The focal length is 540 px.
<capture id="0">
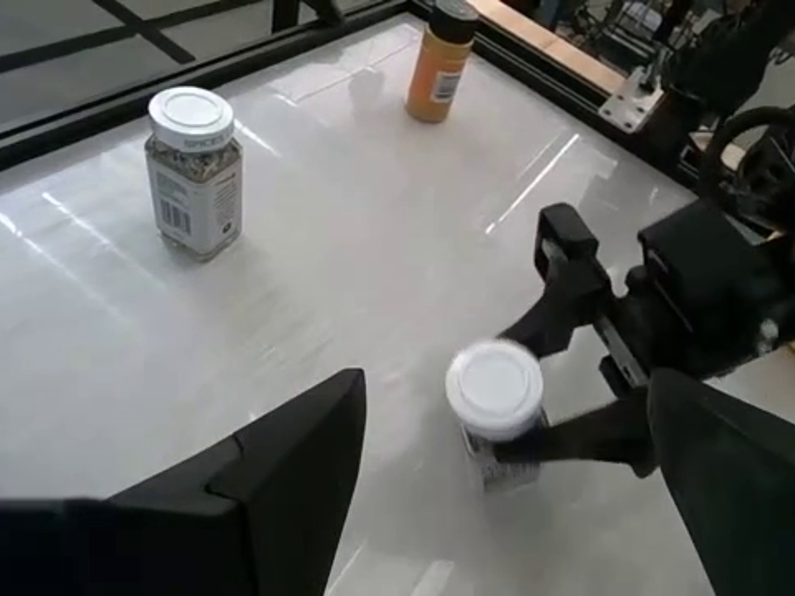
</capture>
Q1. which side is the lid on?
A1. Left

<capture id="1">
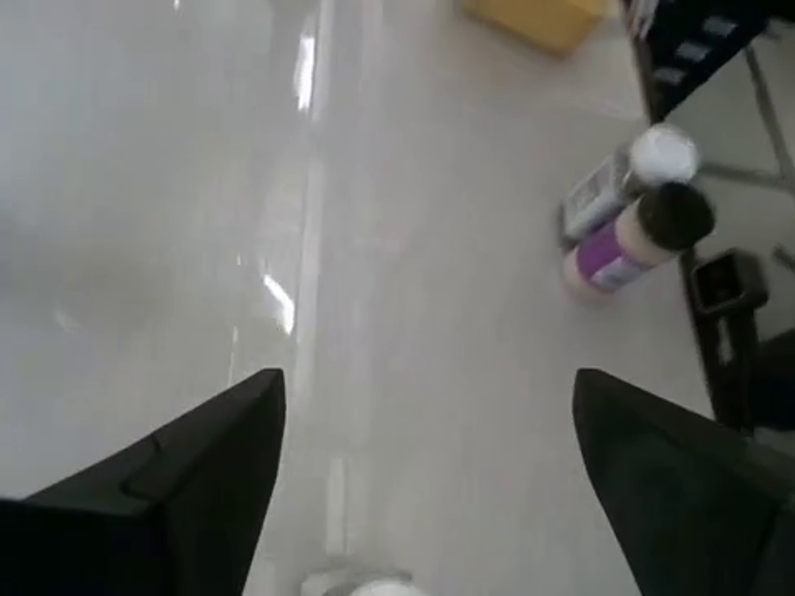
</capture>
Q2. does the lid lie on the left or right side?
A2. Right

